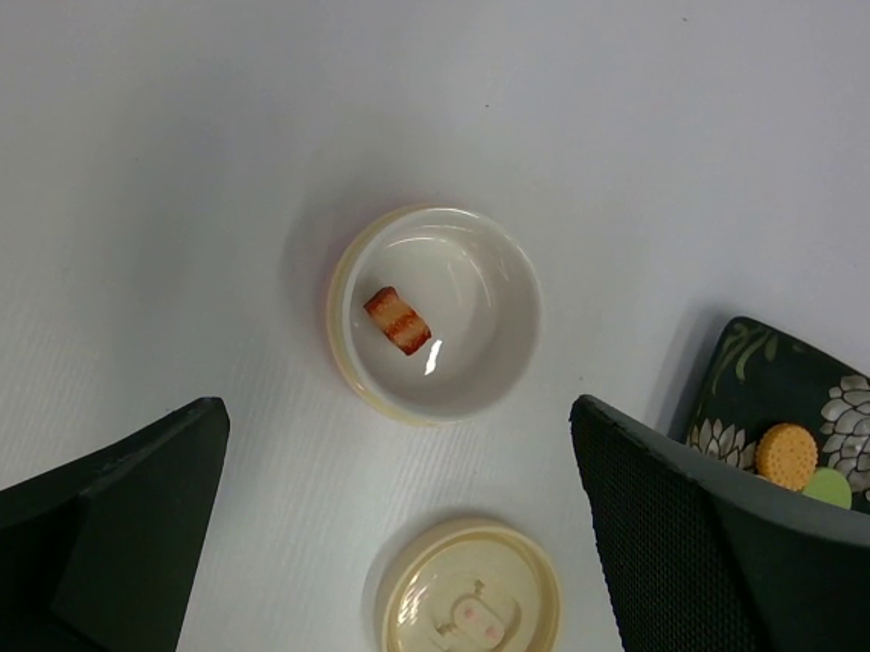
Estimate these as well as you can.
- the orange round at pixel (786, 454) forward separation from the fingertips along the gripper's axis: 0.122 m
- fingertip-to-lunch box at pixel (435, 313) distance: 0.195 m
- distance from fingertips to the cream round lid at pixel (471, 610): 0.262 m
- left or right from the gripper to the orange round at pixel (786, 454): right
